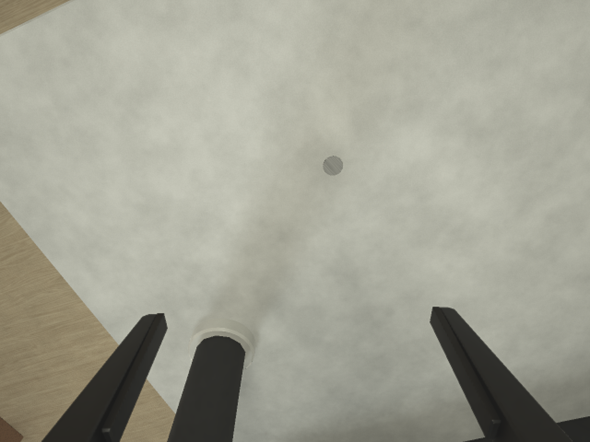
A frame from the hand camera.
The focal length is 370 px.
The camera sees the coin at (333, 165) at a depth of 38.6 cm.
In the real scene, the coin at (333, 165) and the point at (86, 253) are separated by 31.4 cm, point to point.
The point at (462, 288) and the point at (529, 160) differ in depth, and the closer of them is the point at (529, 160).
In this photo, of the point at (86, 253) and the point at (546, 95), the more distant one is the point at (86, 253).
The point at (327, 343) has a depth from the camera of 51.0 cm.
